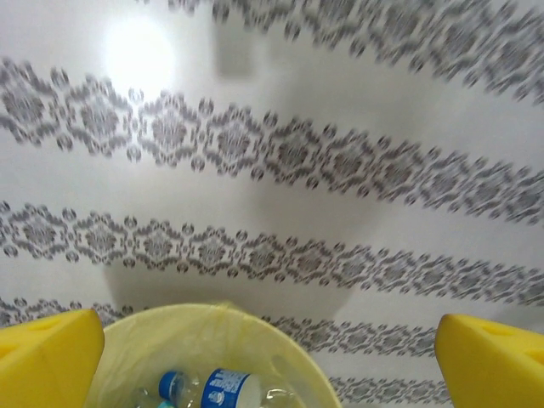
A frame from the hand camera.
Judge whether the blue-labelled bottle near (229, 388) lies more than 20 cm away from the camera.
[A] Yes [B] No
A
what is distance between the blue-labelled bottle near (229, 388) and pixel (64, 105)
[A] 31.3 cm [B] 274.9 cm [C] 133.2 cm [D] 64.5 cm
A
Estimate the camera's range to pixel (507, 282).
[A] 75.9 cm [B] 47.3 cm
B
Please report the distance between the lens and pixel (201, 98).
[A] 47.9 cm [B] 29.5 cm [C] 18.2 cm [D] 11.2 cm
B
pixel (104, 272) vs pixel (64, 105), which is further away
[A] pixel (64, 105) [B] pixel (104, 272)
B
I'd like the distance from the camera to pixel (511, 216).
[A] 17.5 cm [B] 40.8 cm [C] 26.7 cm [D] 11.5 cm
B
